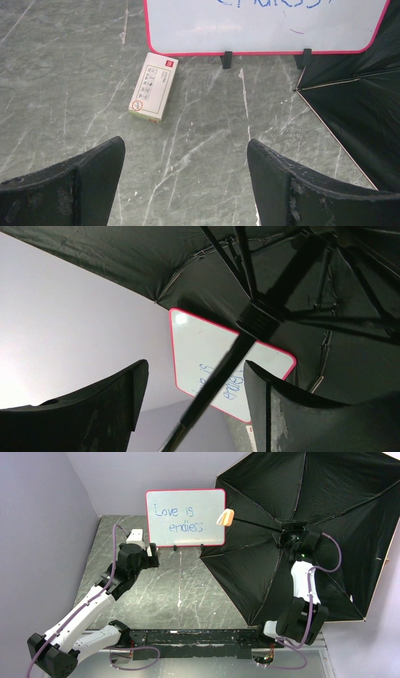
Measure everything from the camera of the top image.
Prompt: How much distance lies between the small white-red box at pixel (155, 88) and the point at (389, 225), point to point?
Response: Best guess: 34.2 cm.

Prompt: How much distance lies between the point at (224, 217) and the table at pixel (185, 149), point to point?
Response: Best guess: 12.2 cm.

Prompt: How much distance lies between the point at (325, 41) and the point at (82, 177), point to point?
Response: Best guess: 45.7 cm.

